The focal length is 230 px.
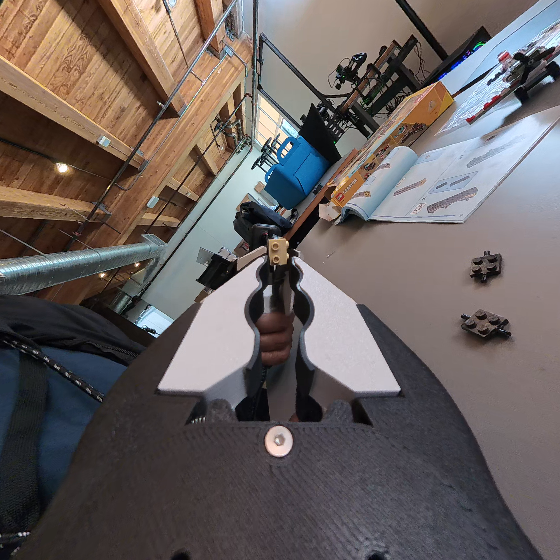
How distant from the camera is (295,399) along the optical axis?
24.9 cm

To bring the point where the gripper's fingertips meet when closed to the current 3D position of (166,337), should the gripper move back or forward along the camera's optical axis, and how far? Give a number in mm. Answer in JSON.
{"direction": "back", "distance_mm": 74}

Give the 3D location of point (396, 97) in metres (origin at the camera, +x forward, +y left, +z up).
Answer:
(2.663, -1.324, 2.064)

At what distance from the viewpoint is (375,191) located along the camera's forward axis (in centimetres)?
38.4

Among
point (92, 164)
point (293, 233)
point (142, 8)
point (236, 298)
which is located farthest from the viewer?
point (92, 164)

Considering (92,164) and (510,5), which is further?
(92,164)

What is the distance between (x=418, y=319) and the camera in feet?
0.609

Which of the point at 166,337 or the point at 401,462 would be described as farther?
the point at 166,337

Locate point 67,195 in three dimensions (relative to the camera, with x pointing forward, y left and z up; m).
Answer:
(3.690, 3.342, 1.322)

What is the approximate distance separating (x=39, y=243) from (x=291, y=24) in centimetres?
500.8

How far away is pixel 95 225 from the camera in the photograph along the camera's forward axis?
14.573 feet

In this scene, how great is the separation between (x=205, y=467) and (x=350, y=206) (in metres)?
0.408

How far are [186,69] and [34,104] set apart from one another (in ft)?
9.427

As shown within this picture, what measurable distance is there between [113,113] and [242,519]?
4.810 metres

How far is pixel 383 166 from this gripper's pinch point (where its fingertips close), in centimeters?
34.2

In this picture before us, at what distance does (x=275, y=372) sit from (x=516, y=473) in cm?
25.6

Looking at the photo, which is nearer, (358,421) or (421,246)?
(358,421)

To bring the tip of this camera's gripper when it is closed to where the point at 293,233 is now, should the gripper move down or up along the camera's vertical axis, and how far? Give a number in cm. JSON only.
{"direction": "up", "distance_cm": 21.9}

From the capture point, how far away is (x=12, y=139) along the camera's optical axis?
252.3cm

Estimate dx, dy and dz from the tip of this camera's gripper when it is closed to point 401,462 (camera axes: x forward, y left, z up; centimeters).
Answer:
(-10.5, -2.6, -5.2)

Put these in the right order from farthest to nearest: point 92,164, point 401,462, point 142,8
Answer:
point 92,164, point 142,8, point 401,462

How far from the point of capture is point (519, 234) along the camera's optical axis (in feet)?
0.531

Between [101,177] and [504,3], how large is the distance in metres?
5.319

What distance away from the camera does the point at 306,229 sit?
1231 mm

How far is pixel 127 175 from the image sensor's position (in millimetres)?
4398

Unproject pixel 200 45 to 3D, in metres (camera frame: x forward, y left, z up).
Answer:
(4.002, 1.359, 3.996)

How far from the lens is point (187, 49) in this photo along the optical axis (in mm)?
3809
